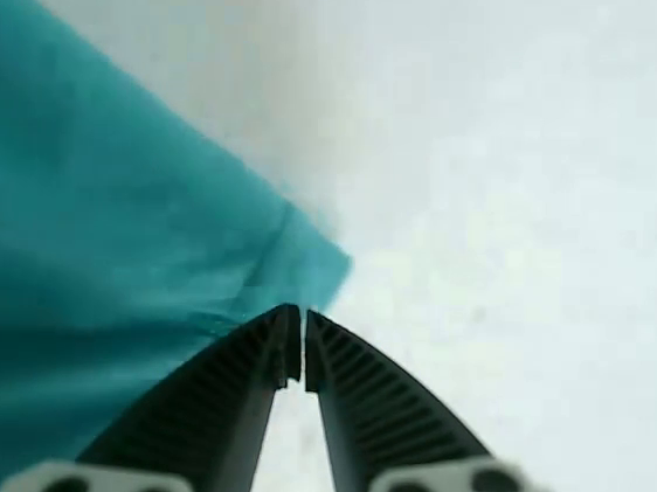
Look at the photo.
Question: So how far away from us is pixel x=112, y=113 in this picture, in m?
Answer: 0.143 meters

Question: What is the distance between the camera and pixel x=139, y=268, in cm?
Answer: 14.6 centimeters

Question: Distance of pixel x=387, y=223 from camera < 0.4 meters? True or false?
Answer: true

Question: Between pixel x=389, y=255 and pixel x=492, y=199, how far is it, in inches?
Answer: 1.4 inches

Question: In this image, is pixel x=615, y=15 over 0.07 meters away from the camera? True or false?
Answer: true

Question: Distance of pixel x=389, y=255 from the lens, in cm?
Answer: 16.5 centimeters

